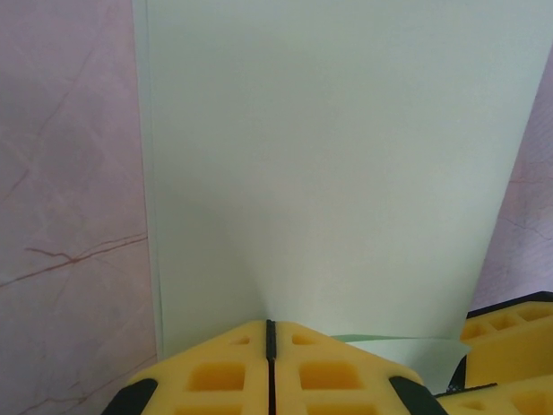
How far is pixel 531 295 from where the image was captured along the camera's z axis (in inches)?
5.67

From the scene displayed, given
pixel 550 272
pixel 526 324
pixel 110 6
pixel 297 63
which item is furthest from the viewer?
pixel 550 272

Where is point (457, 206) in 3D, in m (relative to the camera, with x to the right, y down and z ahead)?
(0.070, 0.000, 0.136)

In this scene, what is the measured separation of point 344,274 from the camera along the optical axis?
0.106 meters

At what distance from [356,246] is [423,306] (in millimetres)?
48

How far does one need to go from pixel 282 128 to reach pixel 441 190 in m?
0.070

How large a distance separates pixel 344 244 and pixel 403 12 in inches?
2.59

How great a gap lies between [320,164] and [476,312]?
105 mm

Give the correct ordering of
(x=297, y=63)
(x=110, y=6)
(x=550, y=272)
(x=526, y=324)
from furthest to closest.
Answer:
(x=550, y=272)
(x=526, y=324)
(x=297, y=63)
(x=110, y=6)

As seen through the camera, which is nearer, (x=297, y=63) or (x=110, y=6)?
(x=110, y=6)

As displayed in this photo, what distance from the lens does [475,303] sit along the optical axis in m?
0.169

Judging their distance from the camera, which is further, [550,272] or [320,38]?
[550,272]

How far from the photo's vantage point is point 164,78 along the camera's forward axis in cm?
6.9

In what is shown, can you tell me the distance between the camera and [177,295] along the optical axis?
0.255ft

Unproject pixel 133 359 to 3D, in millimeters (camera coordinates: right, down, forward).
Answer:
(-31, 33, 74)

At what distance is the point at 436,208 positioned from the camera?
0.412 feet

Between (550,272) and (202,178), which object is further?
(550,272)

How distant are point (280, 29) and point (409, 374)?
0.249 ft

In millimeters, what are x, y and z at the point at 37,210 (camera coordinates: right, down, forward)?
(-42, 0, 60)

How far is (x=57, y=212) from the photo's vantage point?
0.203 ft

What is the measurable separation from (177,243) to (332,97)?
0.052 metres

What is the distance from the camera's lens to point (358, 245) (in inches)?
4.18

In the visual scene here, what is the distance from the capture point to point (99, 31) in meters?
0.061
